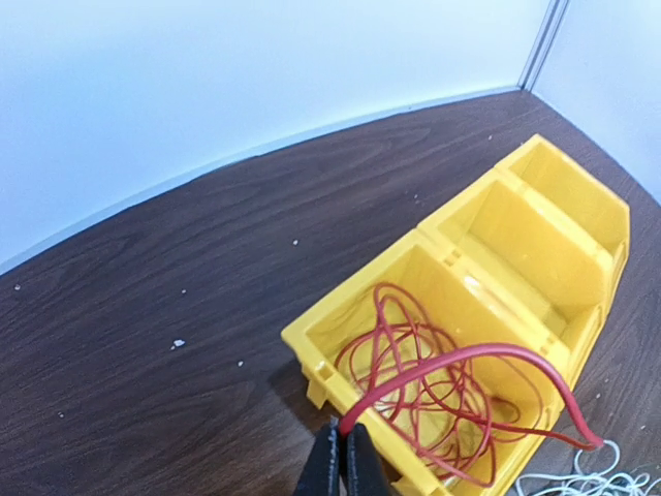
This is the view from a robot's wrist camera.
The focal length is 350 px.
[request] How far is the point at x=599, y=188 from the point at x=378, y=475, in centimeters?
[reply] 39.7 centimetres
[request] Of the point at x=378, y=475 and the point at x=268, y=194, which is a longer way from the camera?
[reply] the point at x=268, y=194
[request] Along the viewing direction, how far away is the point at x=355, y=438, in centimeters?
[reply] 8.2 centimetres
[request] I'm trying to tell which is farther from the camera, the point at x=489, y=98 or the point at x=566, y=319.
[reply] the point at x=489, y=98
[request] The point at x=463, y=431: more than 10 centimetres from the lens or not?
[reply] yes
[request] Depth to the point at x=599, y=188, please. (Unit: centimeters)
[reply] 31.2 centimetres
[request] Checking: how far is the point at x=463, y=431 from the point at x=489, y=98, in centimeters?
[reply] 55.0 centimetres
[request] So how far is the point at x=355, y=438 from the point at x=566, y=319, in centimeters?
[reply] 30.9 centimetres
